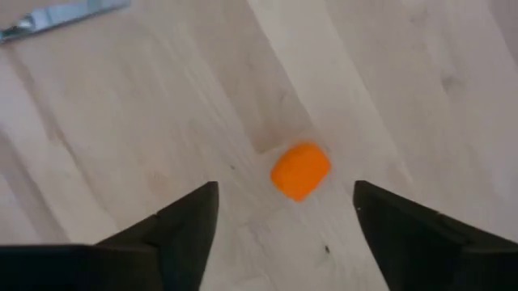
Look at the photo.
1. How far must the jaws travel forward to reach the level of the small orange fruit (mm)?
63 millimetres
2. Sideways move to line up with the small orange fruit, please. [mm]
Right: 18 millimetres
